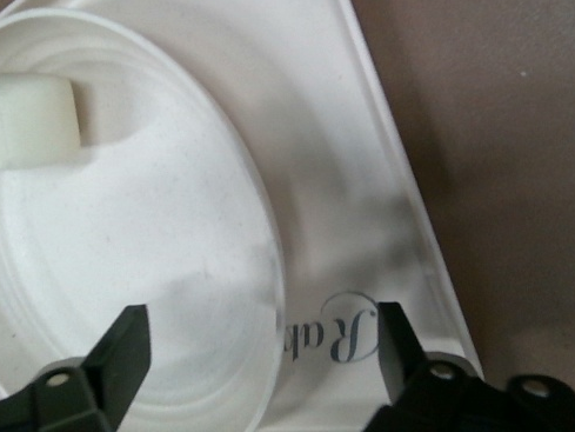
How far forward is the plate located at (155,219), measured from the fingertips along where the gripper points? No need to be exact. About 3 cm
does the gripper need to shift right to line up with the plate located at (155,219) No
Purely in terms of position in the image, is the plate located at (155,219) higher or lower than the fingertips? Higher
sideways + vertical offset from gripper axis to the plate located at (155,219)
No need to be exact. Left 5 cm, up 3 cm
